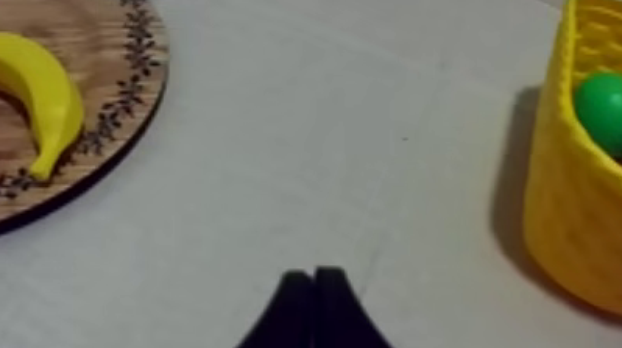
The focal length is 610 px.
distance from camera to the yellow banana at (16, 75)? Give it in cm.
33.1 cm.
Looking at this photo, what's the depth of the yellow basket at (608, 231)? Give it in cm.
Around 28.5 cm.
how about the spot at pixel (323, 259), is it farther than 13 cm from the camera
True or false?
True.
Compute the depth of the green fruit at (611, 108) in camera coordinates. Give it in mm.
The depth is 390 mm.
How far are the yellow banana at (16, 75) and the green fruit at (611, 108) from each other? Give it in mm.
395 mm or so.
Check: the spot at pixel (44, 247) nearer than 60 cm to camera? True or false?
True.
